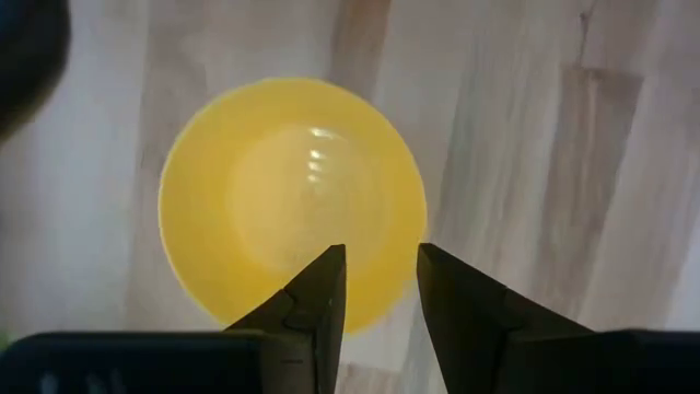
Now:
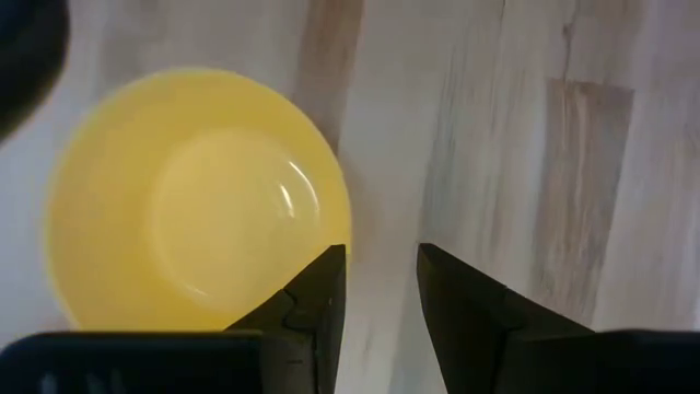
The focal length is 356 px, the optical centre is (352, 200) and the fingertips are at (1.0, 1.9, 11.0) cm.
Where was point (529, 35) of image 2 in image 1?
[549, 23]
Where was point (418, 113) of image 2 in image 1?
[441, 99]
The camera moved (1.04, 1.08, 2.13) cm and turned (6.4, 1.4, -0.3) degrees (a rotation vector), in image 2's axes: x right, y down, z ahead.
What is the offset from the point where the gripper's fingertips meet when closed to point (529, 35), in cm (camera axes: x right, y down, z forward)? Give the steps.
In image 1: (549, 23)
Lens distortion: small
With the camera's turn undone = (549, 23) rotated by (-6.4, -1.4, 0.3) degrees = (530, 73)
Parallax in y = 73 − 35 = 38 px
Pixels from centre = 73 − 200 = -127 px
Depth = (focal length × move down − pixels from centre × move ahead) / parallax = (356 × 1.08 − (-127) × 2.13) / 38 = (384.48 − (-270.51)) / 38 = 654.99 / 38 = 17.2 cm
Right of the camera ≈ 8.7 cm
Down from the camera ≈ -8.1 cm
From the fingertips = (right, down, depth) − fingertips = (8.7, -8.1, 17.2) − (1.0, 1.9, 11.0) = (7.7, -10.0, 6.2) cm
Would closing now pinch that exact spot? no
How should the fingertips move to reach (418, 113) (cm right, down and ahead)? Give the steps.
In image 1: (441, 99)
Lens distortion: small
With the camera's turn undone = (441, 99) rotated by (-6.4, -1.4, 0.3) degrees = (430, 142)
Parallax in y = 142 − 113 = 29 px
Pixels from centre = 142 − 200 = -58 px
Depth = (focal length × move down − pixels from centre × move ahead) / parallax = (356 × 1.08 − (-58) × 2.13) / 29 = (384.48 − (-123.54)) / 29 = 508.02 / 29 = 17.5 cm
Right of the camera = (x − centre x) × depth / focal length = (418 − 352) × 17.5 / 356 = 3.2 cm
Down from the camera = (y − centre y) × depth / focal length = (113 − 200) × 17.5 / 356 = -4.3 cm
From the fingertips = (right, down, depth) − fingertips = (3.2, -4.3, 17.5) − (1.0, 1.9, 11.0) = (2.2, -6.2, 6.5) cm
Would closing now pinch that exact spot? no
